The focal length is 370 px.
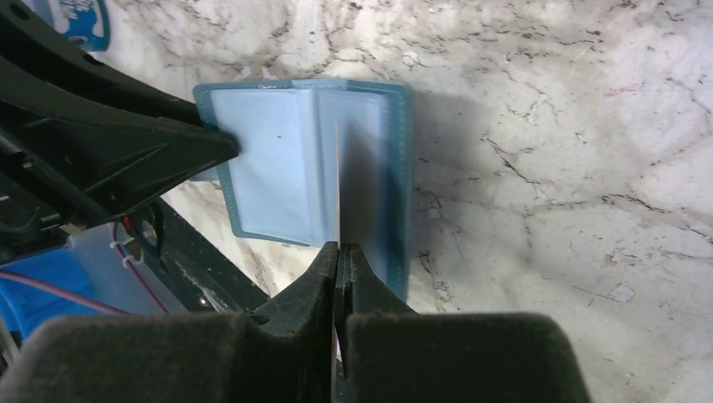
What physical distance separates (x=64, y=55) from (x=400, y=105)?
168 mm

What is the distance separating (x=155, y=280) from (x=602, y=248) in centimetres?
47.9

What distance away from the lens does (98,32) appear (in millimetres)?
321

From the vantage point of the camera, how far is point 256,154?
8.53 inches

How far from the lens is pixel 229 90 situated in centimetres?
20.2

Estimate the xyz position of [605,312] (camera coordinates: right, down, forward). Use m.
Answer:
(0.100, 0.044, 0.146)

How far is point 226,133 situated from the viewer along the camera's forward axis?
0.216 metres

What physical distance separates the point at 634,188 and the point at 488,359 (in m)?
0.131

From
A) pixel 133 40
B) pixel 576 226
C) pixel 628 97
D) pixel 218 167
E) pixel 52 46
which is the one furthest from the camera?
pixel 133 40

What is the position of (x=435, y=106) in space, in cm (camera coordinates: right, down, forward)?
(3.4, -4.4, 16.4)

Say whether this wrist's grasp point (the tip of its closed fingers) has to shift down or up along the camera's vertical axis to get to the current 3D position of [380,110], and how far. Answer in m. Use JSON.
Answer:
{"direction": "up", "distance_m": 0.059}

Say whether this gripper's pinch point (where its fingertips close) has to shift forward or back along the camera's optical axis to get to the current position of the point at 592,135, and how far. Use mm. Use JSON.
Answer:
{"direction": "back", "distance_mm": 19}

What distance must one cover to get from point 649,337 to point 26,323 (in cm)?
84.0

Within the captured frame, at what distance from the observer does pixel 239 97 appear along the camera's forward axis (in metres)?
0.201

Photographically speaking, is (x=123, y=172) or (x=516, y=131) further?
(x=123, y=172)

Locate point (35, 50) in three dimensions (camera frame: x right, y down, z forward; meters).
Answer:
(-0.154, -0.073, 0.172)

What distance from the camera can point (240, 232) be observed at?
10.06 inches

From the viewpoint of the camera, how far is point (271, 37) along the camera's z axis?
8.30 inches

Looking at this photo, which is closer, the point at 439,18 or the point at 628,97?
the point at 628,97

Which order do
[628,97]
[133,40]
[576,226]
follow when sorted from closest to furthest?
1. [628,97]
2. [576,226]
3. [133,40]

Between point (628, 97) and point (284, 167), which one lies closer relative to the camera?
point (628, 97)

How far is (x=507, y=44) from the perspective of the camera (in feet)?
0.453

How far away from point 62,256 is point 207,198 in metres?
0.590

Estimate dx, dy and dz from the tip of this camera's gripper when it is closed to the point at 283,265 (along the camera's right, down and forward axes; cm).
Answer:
(-5.1, 2.9, 12.8)

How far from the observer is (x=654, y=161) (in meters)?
0.122

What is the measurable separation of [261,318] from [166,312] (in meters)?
0.460

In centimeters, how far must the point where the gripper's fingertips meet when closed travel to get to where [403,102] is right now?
6.7
